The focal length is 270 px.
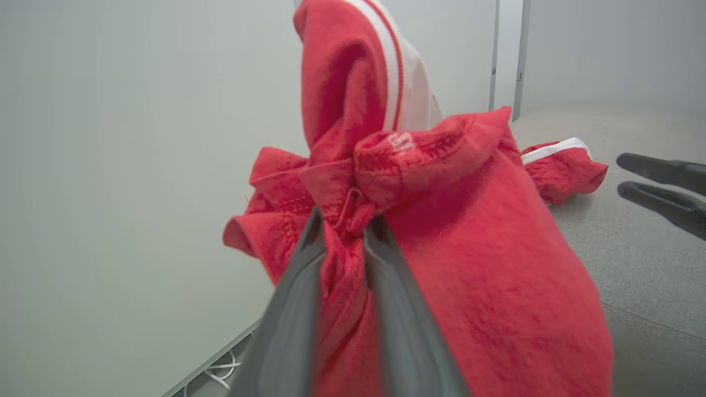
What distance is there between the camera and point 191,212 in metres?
0.530

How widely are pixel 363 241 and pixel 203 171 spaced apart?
536 mm

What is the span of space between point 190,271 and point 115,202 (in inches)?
7.77

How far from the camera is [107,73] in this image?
0.394 meters

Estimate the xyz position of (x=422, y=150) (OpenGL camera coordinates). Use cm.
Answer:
(2.2, 1.2, -8.5)

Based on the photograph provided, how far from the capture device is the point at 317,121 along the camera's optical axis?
0.097 meters

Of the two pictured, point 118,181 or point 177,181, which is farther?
point 177,181

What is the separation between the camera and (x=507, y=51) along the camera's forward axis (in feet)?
3.947

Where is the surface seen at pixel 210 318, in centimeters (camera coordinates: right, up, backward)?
(-32.7, -29.7, -60.9)

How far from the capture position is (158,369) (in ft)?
1.798

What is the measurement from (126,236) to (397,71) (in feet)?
1.861

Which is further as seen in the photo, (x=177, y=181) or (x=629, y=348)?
(x=177, y=181)

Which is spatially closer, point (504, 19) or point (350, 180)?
point (350, 180)

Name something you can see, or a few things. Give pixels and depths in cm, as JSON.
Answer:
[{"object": "grey seat", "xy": [640, 264], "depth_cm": 33.0}]

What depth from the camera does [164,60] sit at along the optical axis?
1.446 ft

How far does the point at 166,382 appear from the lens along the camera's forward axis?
0.566m

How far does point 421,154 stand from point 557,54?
4.569ft

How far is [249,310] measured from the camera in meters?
0.679
